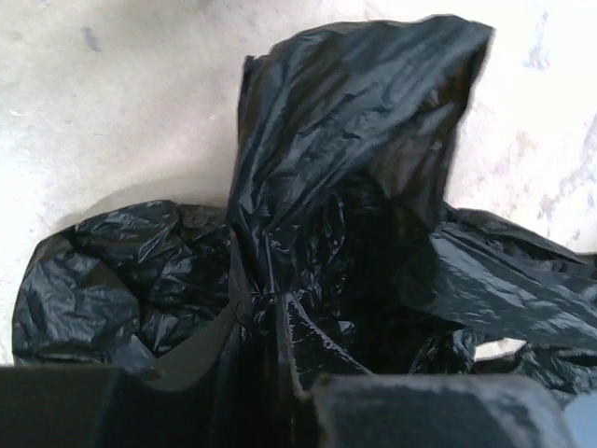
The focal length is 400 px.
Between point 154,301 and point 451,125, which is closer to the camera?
point 451,125

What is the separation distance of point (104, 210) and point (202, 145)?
0.06 m

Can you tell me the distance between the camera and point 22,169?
17.9cm

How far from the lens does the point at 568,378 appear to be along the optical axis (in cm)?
18.5

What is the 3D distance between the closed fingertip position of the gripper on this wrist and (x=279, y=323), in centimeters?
4.1

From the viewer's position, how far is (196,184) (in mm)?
215

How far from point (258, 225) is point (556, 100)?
315 mm

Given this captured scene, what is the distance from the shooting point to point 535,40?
29.9cm

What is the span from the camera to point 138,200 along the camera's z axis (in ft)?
0.67

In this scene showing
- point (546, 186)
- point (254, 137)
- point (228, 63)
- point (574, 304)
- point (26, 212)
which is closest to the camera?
point (254, 137)

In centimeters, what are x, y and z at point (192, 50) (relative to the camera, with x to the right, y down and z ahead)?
(-5.3, -8.6, 19.8)

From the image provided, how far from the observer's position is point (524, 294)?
156 mm

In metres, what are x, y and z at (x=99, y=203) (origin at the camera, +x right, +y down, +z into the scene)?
(-0.099, -0.010, 0.196)

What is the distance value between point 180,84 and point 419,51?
0.417 ft

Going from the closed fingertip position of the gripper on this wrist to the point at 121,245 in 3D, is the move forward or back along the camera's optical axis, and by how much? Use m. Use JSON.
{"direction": "forward", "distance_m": 0.031}

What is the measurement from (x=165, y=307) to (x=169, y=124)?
3.59 inches

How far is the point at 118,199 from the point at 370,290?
5.18 inches

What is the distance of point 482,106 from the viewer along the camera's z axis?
29.2 cm

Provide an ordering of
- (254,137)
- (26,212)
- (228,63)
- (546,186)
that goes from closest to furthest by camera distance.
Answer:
(254,137) → (26,212) → (228,63) → (546,186)

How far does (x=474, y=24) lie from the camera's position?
0.386ft

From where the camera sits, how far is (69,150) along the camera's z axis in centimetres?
18.5

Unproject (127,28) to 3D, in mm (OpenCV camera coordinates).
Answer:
(-80, -91, 184)

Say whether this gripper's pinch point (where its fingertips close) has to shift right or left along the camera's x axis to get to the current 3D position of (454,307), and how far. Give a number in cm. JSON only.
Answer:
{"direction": "right", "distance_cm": 7.1}

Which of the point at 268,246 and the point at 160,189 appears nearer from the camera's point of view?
the point at 268,246

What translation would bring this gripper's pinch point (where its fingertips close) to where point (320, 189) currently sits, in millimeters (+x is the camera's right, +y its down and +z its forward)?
(19, -36, -24)

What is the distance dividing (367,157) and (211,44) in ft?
0.40

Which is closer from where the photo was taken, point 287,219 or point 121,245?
point 287,219
